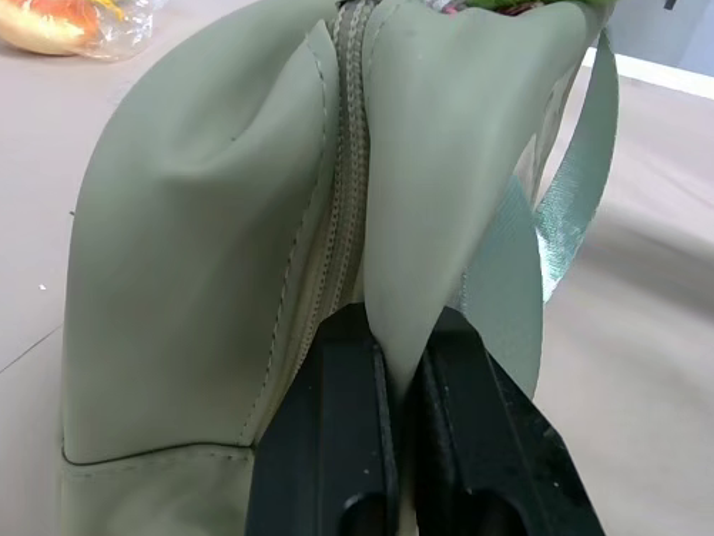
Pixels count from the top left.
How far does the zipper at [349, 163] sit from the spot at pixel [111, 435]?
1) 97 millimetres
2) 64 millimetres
2

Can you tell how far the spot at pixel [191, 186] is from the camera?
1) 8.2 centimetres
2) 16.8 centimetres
1

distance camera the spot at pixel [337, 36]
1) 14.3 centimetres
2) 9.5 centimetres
2

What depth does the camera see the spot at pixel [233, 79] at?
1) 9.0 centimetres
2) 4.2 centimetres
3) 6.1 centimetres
1

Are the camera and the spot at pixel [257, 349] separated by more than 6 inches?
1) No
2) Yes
1

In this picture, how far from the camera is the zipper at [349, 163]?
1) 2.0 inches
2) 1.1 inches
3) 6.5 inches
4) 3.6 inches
4

